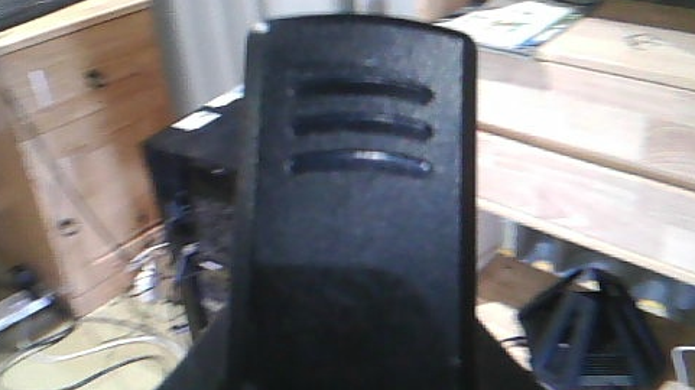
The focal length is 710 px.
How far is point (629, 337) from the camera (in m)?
1.313
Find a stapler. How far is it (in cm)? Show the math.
Location: (354, 221)
Endpoints: (231, 282), (474, 282)
Size in the image = 474 − 231 = 243 px
True size ≈ 3.3 cm
Depth = focal length × true size / size in the image = 710 × 3.3 / 243 = 9.6 cm
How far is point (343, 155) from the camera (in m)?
0.104
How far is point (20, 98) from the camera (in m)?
1.520
